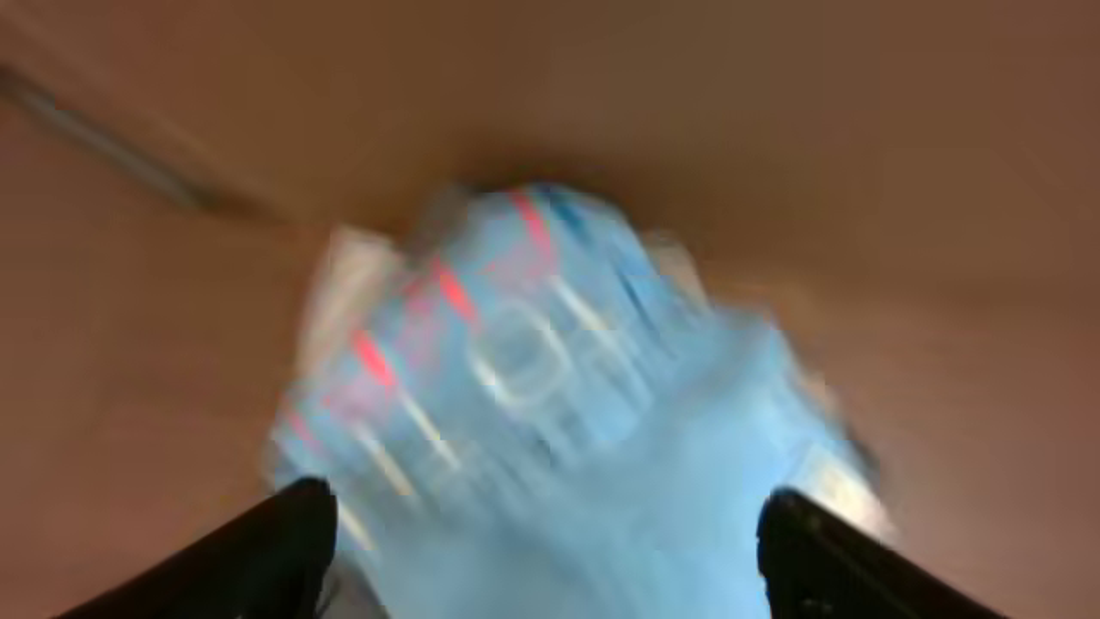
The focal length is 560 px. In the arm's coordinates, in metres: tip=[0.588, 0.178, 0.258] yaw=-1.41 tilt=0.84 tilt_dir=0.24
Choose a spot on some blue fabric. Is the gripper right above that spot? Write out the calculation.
Blue fabric: pixel (624, 418)
Going straight down, the gripper lands at: (579, 526)
Offset right in the picture ≈ 0.022 m
Offset up in the picture ≈ 0.049 m
Picture right, in the arm's axes = (cos(yaw), sin(yaw)) = (cos(-1.41), sin(-1.41)) = (0.160, -0.987)
Picture up, in the arm's axes = (-sin(yaw), cos(yaw)) = (0.987, 0.160)
Move = offset right × picture right + offset up × picture up = 0.022 × (0.160, -0.987) + 0.049 × (0.987, 0.160) = (0.052, -0.014) m
Goal = tip + move = (0.588, 0.178) + (0.052, -0.014) = (0.640, 0.164) m
Distance to move = √(0.052² + (-0.014)²) = 0.054 m
Lined up (within 0.02 m)? 0.054 ≥ 0.02, so no
